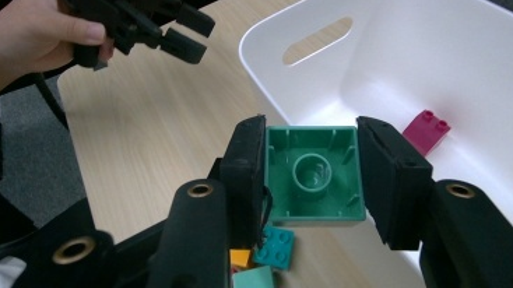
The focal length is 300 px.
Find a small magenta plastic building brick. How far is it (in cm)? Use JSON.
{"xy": [425, 130], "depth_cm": 30.0}
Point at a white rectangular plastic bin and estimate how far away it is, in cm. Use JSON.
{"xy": [436, 53], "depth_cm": 28.8}
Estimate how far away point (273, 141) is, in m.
0.106
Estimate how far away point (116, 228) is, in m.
0.308
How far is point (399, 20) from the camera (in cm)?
30.0
